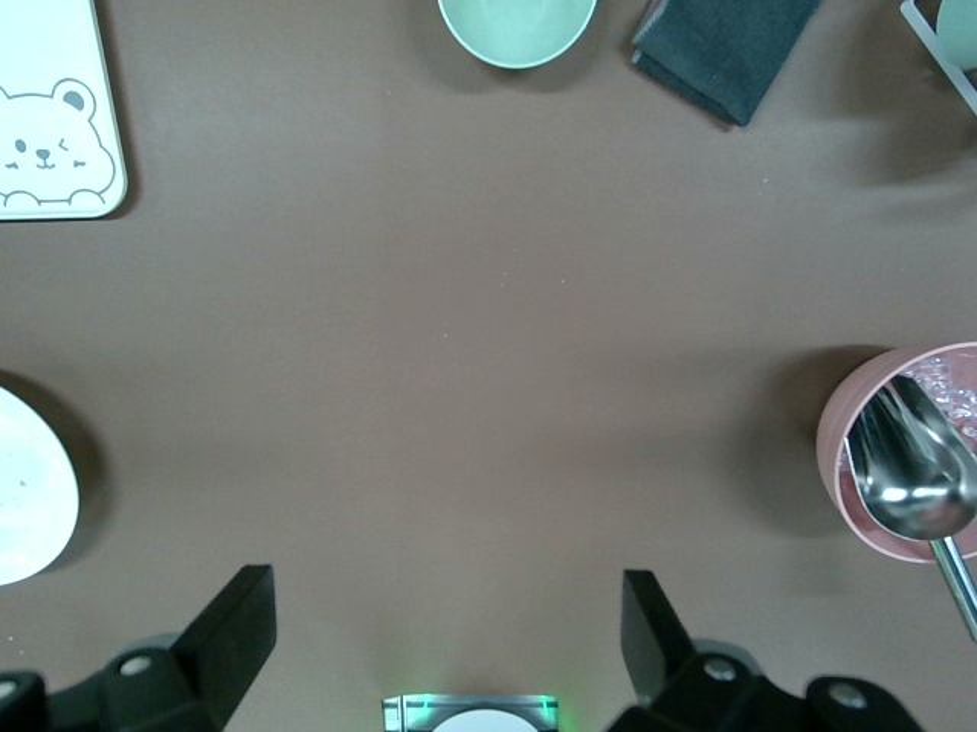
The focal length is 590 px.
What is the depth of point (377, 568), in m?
0.611
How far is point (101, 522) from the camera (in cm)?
59.7
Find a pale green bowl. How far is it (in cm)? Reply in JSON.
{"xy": [513, 34], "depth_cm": 47.1}
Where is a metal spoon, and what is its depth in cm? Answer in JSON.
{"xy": [913, 468], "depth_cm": 50.7}
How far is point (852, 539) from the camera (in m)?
0.603
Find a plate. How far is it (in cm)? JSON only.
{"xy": [38, 484], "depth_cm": 57.5}
